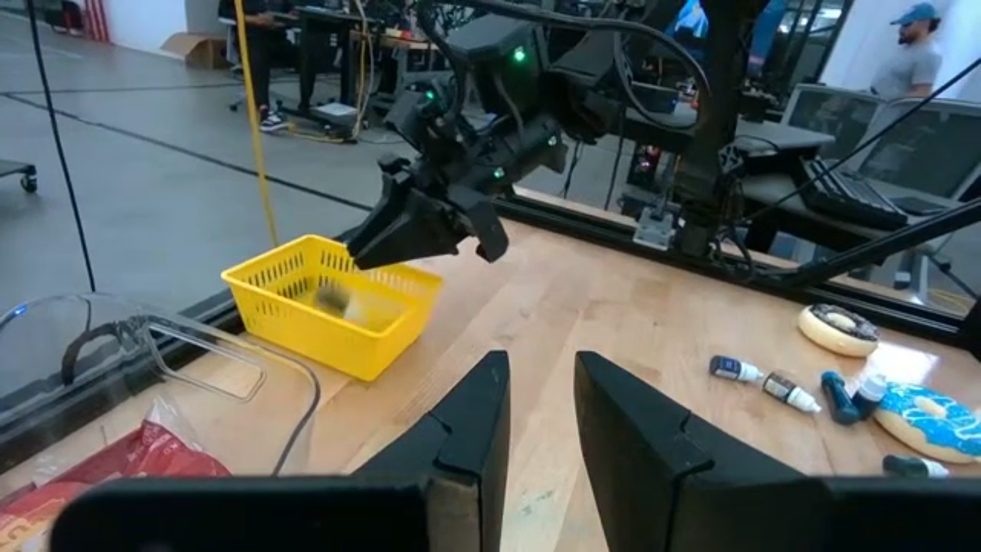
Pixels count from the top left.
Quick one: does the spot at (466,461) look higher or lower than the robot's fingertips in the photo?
lower
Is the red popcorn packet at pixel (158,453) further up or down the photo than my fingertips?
down
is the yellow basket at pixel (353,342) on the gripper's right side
no
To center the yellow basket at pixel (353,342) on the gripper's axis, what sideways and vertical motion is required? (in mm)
left: 116 millimeters / down: 114 millimeters
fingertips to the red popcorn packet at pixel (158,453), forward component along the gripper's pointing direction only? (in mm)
roughly 119 millimeters
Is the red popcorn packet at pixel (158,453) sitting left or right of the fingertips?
left
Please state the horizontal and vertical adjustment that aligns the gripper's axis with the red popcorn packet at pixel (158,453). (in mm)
left: 191 millimeters / down: 121 millimeters
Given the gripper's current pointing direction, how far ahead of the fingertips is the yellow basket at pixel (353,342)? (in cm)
roughly 23.5 centimeters
